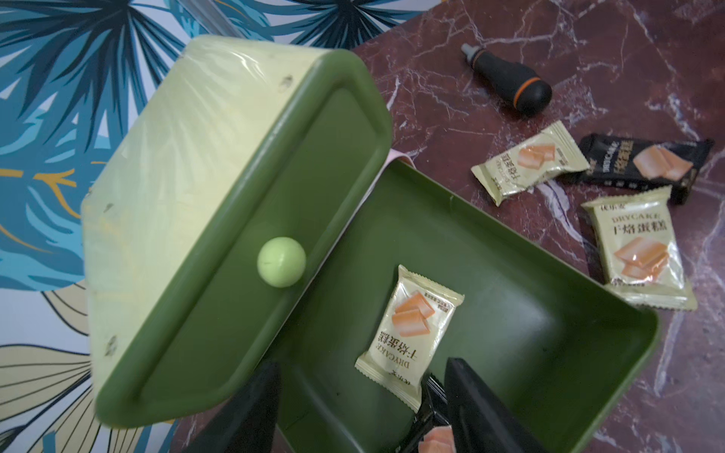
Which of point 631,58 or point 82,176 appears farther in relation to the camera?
point 82,176

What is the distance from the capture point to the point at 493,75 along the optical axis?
0.301 m

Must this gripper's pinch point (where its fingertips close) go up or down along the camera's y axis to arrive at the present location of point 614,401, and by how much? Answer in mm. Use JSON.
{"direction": "down", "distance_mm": 20}

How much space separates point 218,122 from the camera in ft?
0.449

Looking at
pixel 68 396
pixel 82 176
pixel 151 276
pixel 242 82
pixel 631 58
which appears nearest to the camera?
pixel 151 276

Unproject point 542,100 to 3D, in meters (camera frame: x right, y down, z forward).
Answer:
(0.186, -0.120, 0.262)

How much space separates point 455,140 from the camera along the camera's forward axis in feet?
1.067

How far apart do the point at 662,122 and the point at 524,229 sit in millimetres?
143

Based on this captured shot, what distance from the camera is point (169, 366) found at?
0.119 metres

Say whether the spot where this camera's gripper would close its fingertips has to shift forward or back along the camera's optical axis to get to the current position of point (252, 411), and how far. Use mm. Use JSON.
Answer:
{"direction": "back", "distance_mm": 23}

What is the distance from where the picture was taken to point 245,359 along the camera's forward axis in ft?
0.499

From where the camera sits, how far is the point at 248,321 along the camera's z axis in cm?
14.1

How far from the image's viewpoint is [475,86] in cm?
33.9

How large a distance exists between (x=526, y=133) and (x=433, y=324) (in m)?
0.231

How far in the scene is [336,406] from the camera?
20.8 cm

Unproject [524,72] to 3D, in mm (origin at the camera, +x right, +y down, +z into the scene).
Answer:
(176, -154, 274)

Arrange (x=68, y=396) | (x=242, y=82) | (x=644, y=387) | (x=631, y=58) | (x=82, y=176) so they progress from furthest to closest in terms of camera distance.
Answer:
(x=82, y=176), (x=68, y=396), (x=631, y=58), (x=644, y=387), (x=242, y=82)

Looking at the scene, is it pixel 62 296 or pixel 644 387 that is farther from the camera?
pixel 62 296

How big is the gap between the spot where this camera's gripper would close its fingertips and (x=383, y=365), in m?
0.111

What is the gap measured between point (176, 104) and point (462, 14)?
428 millimetres

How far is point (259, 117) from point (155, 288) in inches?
3.34

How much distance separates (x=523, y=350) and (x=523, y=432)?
0.478 ft

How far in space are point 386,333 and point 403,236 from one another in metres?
0.078

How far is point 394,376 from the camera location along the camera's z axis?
19.4cm

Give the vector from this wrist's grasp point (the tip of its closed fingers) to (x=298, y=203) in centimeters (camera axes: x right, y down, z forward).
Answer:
(-3.3, -6.1, 3.6)

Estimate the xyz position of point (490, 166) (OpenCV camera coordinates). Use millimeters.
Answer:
(140, -60, 276)

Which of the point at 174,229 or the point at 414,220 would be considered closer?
the point at 174,229
